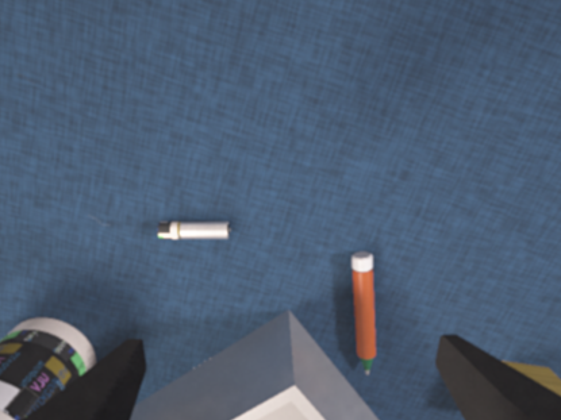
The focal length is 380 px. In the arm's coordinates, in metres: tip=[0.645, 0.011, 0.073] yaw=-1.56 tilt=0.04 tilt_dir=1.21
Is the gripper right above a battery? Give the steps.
Battery: at (193, 230)
Going straight down, the gripper lands at: (282, 231)
Gap right in the picture ≈ -0.055 m
Gap up in the picture ≈ 0.005 m
Picture right, in the arm's axes = (cos(yaw), sin(yaw)) = (cos(-1.56), sin(-1.56)) = (0.011, -1.000)
Picture up, in the arm's axes = (-sin(yaw), cos(yaw)) = (1.000, 0.011)
Move = gap right * picture right + gap up * picture up = -0.055 * (0.011, -1.000) + 0.005 * (1.000, 0.011) = (0.004, 0.055) m
Target = tip + move = (0.645, 0.011) + (0.004, 0.055) = (0.649, 0.066) m
Distance to move = sqrt(0.004^2 + 0.055^2) = 0.055 m
Lined up (within 0.02 m)? 0.055 >= 0.02, so no
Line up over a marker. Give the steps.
Marker: at (364, 308)
Going straight down, the gripper lands at: (282, 231)
Gap right in the picture ≈ 0.054 m
Gap up in the picture ≈ -0.049 m
Picture right, in the arm's axes = (cos(yaw), sin(yaw)) = (cos(-1.56), sin(-1.56)) = (0.011, -1.000)
Picture up, in the arm's axes = (-sin(yaw), cos(yaw)) = (1.000, 0.011)
Move = gap right * picture right + gap up * picture up = 0.054 * (0.011, -1.000) + (-0.049) * (1.000, 0.011) = (-0.048, -0.055) m
Target = tip + move = (0.645, 0.011) + (-0.048, -0.055) = (0.597, -0.044) m
Distance to move = sqrt((-0.048)^2 + (-0.055)^2) = 0.073 m
Lined up already (within 0.02 m)? 0.073 >= 0.02, so no
